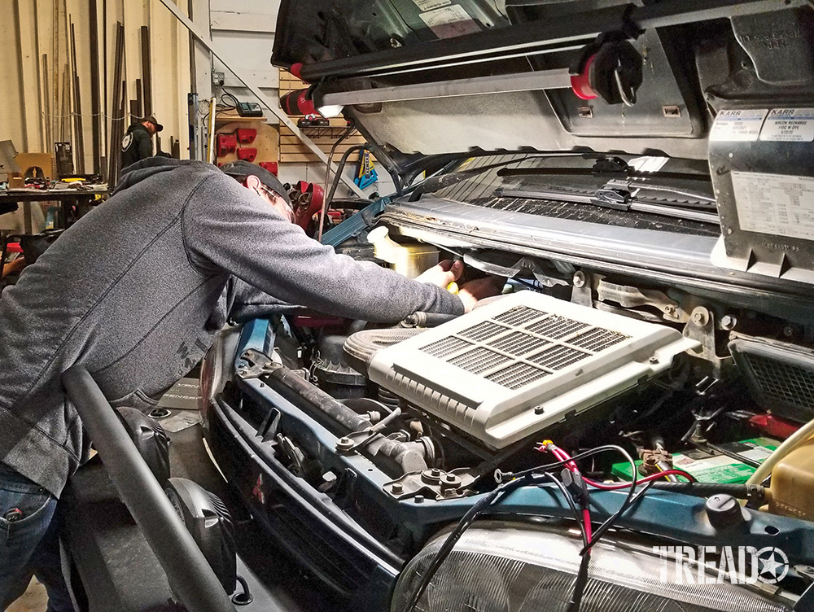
### How far into the scene is the windshield at (x=588, y=190), counting from the camera?
About 3.13 metres from the camera.

### farther from camera: the point at (x=19, y=372) than the black cap at (x=256, y=172)? True or false?
false

### How far back from the lens is the point at (x=424, y=512)?
About 2.25 metres from the camera.

### Report the depth value at the point at (x=773, y=383).
2.45 metres, roughly.

### What's the z-distance of the point at (x=743, y=79) from the camera?
Close to 2.38 metres.

